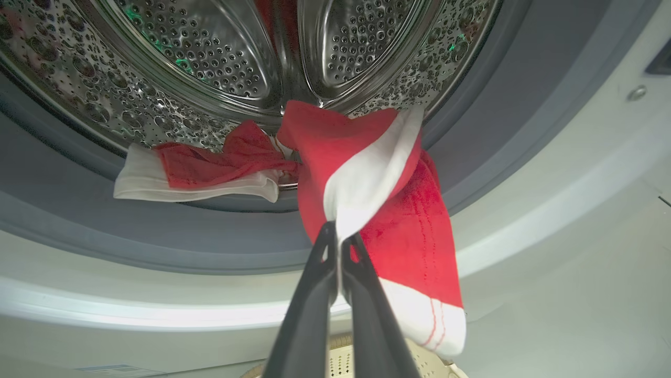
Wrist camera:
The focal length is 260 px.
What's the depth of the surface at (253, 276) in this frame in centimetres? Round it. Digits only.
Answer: 16
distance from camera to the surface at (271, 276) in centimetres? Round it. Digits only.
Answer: 16
